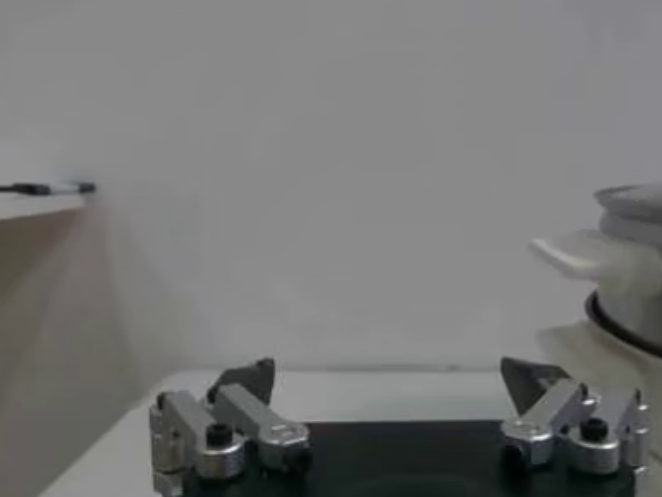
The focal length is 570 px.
Is pixel (122,208) less than 300 mm out from the lens? Write 1 for yes and 0 for no.
Answer: 0
I'd like to know the distance between pixel (590,160) and pixel (140,164).
Answer: 504 mm
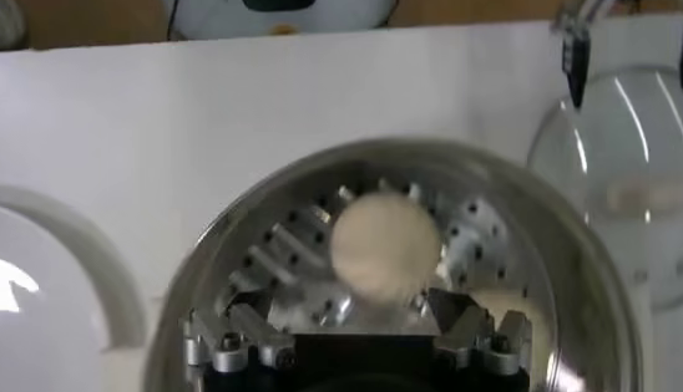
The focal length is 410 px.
Is pixel (637,258) less than 300 mm out from the lens? Write 1 for yes and 0 for no.
Answer: 0
I'd like to know the distance between pixel (6,270) and pixel (81,334).
Answer: 100 mm
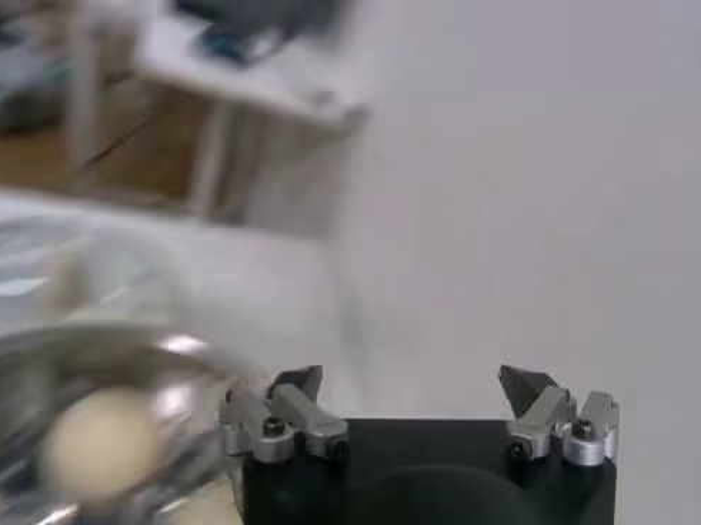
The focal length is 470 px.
Is pixel (488,139) less than 200 mm out from the lens? Write 1 for yes and 0 for no.
Answer: 0
I'd like to know the distance between pixel (488,139) and pixel (59,434).
Answer: 471 mm
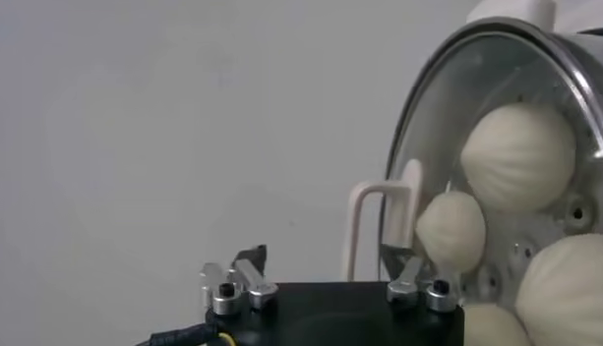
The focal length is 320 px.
Is pixel (232,112) less than 910 mm out from the lens? Write 1 for yes and 0 for no.
Answer: 1
I'd like to know the distance between pixel (274,86) and pixel (151,234).
Answer: 329 mm
